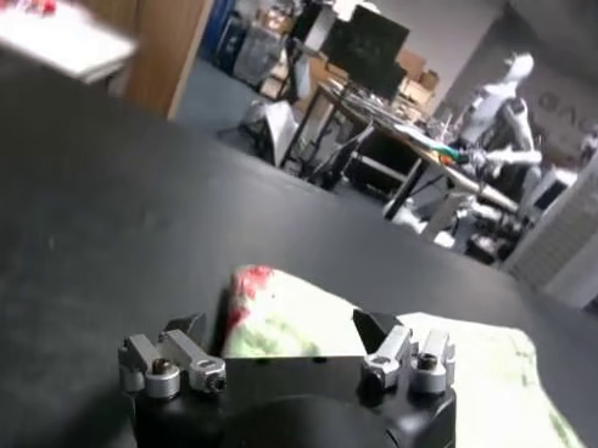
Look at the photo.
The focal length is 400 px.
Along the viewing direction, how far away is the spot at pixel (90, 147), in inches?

approx. 14.8 in

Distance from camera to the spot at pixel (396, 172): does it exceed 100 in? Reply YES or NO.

YES

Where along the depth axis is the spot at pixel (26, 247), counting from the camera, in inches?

approx. 9.3 in

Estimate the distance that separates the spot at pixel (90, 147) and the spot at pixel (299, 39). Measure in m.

approx. 2.791 m

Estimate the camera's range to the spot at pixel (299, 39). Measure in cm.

approx. 286.7 cm

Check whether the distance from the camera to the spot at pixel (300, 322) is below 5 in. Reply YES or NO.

NO

